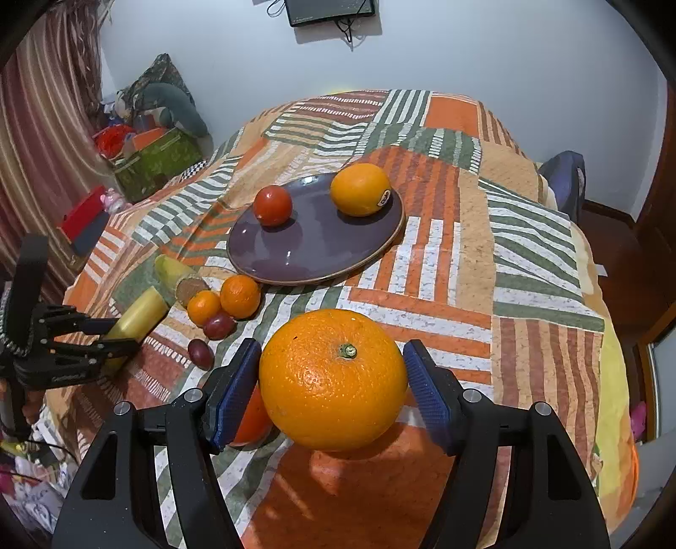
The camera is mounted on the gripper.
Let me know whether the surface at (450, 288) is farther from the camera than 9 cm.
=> Yes
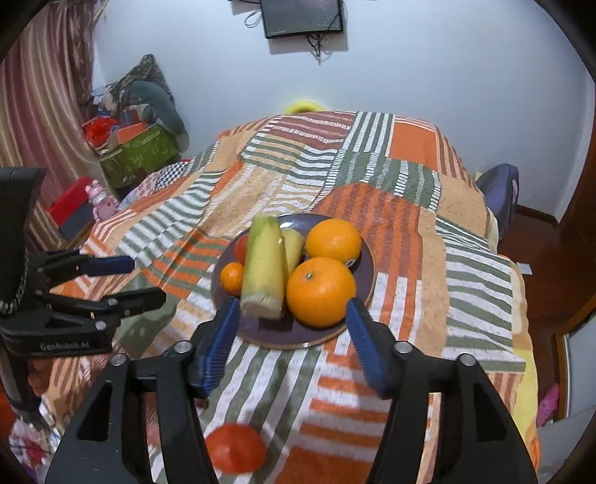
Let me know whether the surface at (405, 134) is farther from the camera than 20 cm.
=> Yes
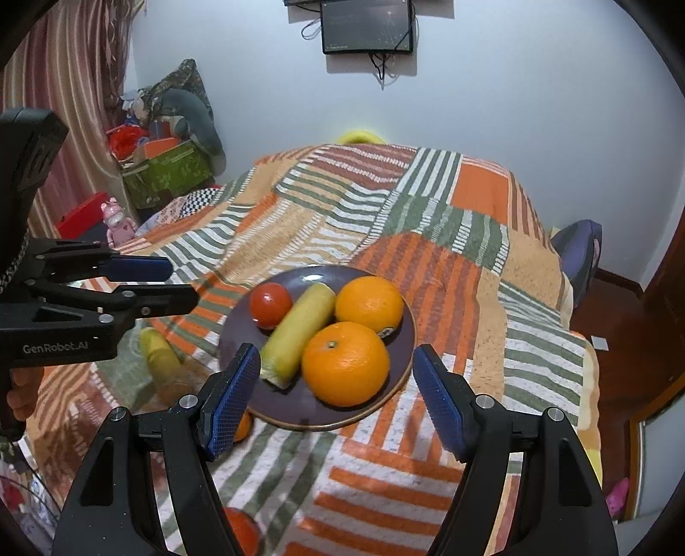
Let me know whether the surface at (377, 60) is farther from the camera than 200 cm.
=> No
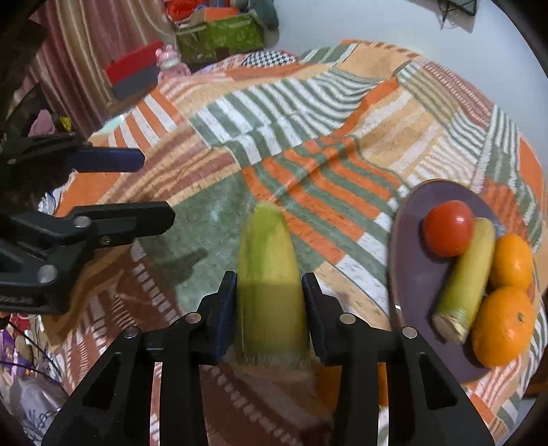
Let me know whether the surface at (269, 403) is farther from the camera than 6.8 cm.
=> Yes
